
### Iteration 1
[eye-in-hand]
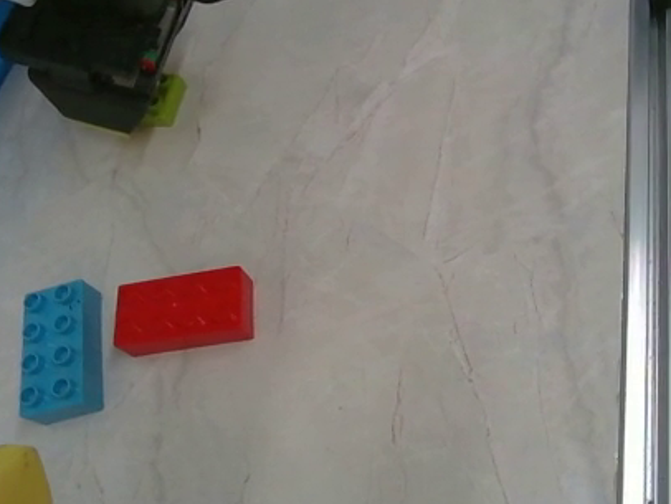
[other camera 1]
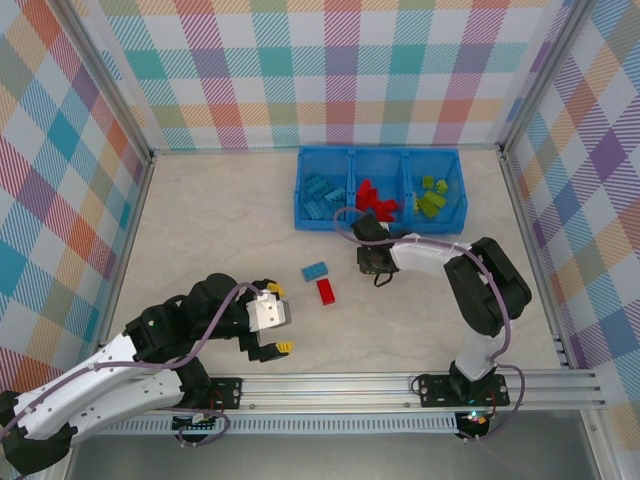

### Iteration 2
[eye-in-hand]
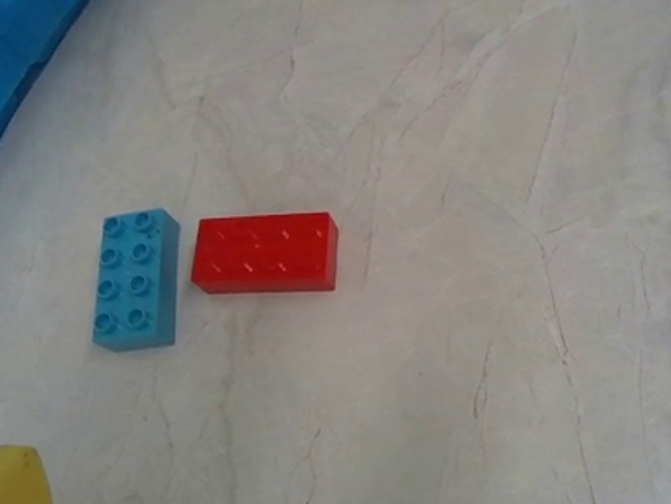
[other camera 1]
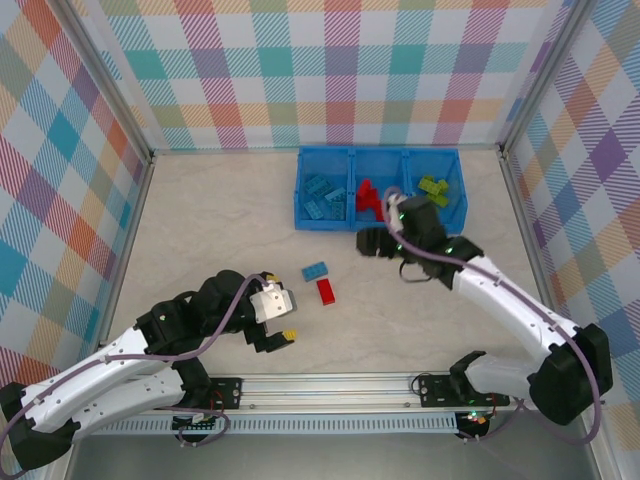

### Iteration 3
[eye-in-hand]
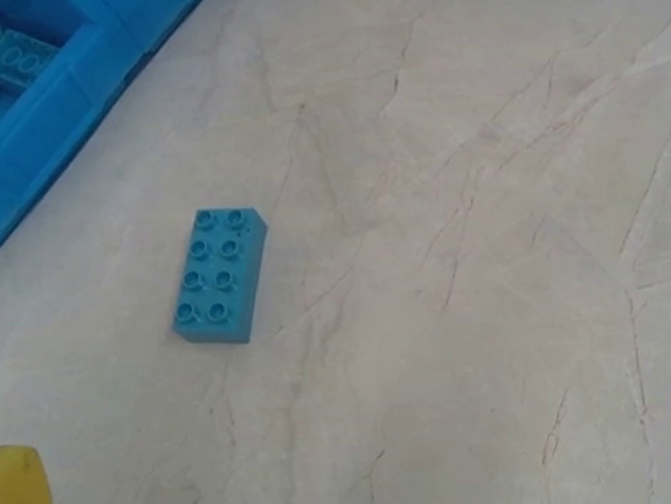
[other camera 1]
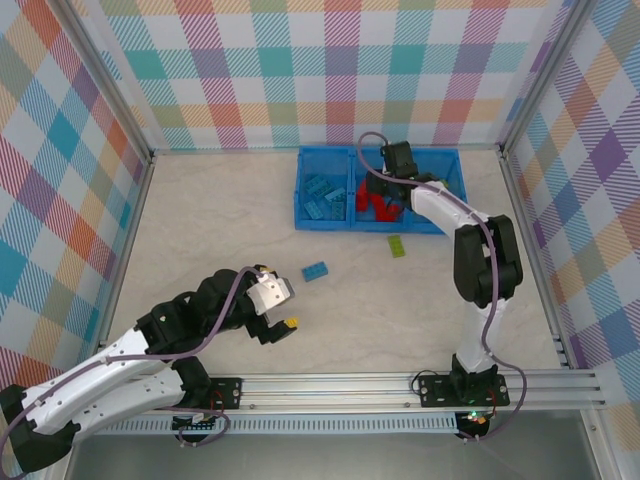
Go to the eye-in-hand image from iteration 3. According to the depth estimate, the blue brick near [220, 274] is 30.8 centimetres from the camera.
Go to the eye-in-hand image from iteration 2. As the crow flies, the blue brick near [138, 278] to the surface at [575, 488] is 20.7 centimetres.
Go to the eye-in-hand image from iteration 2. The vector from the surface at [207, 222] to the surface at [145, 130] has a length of 8.8 centimetres.
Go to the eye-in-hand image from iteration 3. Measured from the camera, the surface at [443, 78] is 35.2 centimetres away.
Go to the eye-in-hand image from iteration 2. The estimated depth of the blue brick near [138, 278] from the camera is 30.4 centimetres.
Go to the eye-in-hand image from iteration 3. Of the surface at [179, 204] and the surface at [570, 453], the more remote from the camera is the surface at [179, 204].
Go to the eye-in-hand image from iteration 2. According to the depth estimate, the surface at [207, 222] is 30.8 centimetres from the camera.
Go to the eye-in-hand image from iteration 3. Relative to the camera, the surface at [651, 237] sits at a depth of 28.7 centimetres.
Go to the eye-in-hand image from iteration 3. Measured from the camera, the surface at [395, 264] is 31.1 centimetres away.
